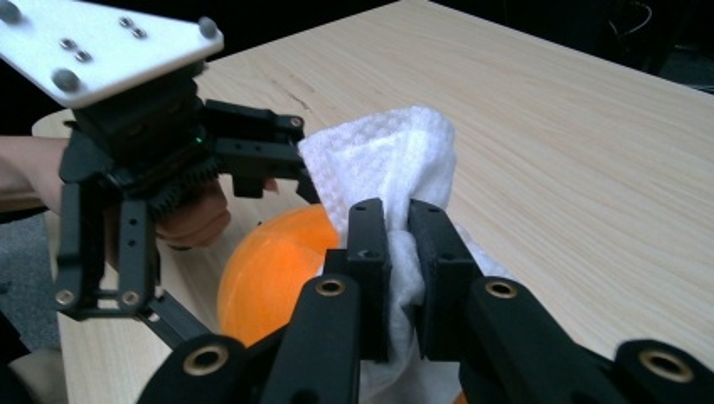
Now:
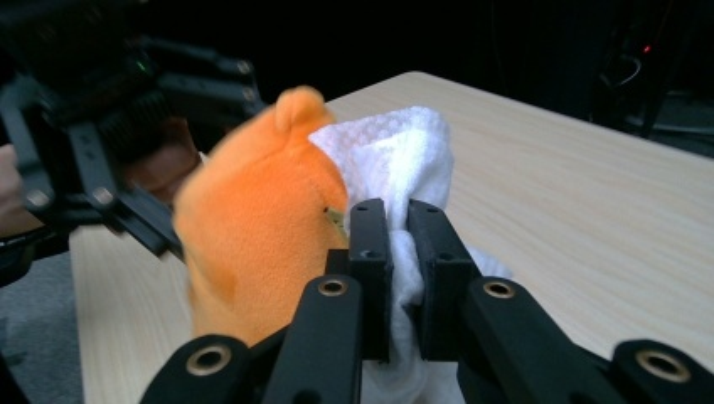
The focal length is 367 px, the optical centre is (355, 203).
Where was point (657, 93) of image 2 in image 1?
[665, 44]
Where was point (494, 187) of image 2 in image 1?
[494, 117]
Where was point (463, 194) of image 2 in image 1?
[461, 123]
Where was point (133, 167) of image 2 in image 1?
moved
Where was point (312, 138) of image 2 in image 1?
moved
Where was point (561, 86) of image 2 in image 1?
[567, 32]
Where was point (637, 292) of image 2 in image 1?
[634, 223]
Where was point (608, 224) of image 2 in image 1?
[611, 158]
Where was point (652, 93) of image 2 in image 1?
[659, 44]
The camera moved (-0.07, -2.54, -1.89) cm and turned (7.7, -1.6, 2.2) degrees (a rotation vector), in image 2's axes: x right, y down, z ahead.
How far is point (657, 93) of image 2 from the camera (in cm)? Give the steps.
In image 1: (665, 44)
Lens distortion: small
Corrected for the turn = (665, 44) rotated by (-7.7, 1.6, -2.2) degrees = (662, 85)
Disparity in y = 85 - 93 = -8 px, too small to triangulate
Depth ≈ 150.3 cm
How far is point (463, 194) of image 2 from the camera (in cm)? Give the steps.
In image 1: (461, 123)
Lens distortion: small
Corrected for the turn = (461, 123) rotated by (-7.7, 1.6, -2.2) degrees = (468, 169)
Disparity in y = 169 - 194 = -25 px
Pixels from centre = 169 - 203 = -34 px
Depth = (focal length × move down - pixels from centre × move ahead) / disparity = (367 × (-2.54) - (-34) × (-1.89)) / (-25) = (-932.18 - 64.26) / (-25) = -996.44 / (-25) = 39.9 cm
